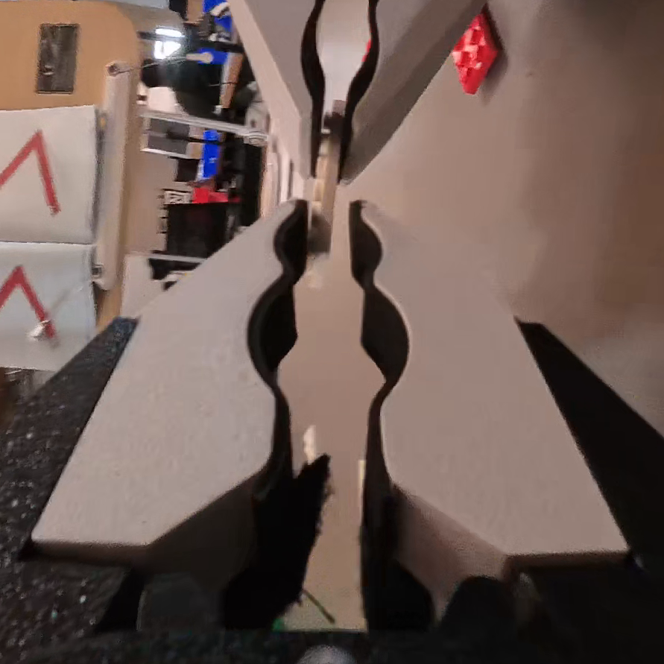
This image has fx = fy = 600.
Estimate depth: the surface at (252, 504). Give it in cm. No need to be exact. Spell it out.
Seven centimetres
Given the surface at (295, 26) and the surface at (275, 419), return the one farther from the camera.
The surface at (295, 26)
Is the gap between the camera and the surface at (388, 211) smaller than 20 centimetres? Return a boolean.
False
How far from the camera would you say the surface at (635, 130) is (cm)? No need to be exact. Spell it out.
Twelve centimetres
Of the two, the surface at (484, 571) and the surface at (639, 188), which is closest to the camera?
The surface at (484, 571)
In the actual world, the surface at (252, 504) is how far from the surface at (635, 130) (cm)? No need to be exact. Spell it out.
Eleven centimetres
